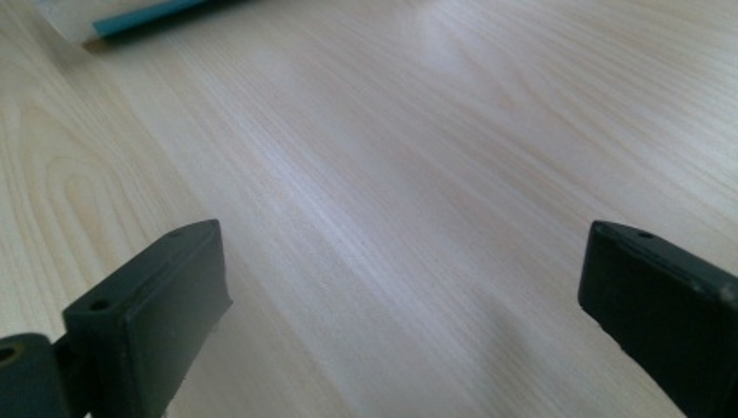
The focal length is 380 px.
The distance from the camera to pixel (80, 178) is 15.4 cm.
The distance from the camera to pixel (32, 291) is 13.2 cm.
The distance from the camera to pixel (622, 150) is 16.4 cm.
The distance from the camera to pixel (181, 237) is 7.8 cm.
